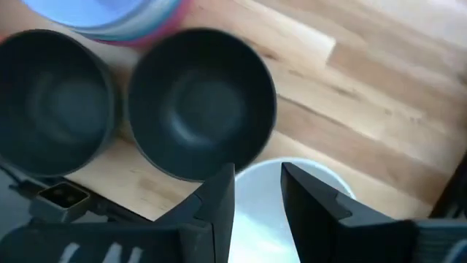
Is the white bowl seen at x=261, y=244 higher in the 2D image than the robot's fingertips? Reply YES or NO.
NO.
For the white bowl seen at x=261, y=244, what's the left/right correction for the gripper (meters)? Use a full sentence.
To line the gripper up with the white bowl seen at x=261, y=244, it needs to move 0.021 meters right.
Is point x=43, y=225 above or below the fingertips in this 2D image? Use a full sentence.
In the 2D image, point x=43, y=225 is below the fingertips.
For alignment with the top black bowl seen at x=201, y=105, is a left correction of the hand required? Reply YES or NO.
YES
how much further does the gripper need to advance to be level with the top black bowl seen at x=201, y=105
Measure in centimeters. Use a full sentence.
In the gripper's forward direction, the gap from the tips to the top black bowl seen at x=201, y=105 measures 19.7 centimeters.
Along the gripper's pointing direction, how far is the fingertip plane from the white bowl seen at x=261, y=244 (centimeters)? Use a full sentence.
The approach-axis offset between the TCP and the white bowl seen at x=261, y=244 is 14.5 centimeters.
